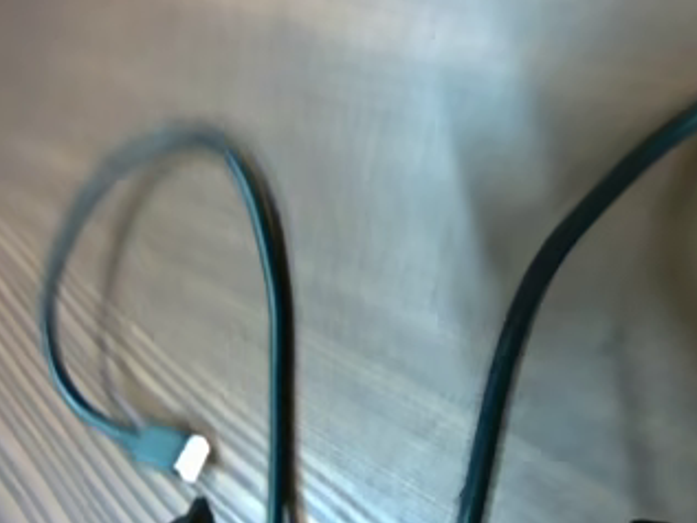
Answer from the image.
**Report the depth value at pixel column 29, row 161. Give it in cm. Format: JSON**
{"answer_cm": 35.0}

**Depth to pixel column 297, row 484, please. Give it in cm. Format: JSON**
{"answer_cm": 21.3}

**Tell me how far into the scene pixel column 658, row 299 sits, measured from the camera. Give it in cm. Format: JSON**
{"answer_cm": 15.6}

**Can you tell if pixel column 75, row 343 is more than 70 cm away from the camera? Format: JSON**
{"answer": false}

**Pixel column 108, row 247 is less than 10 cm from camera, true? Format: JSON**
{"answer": false}

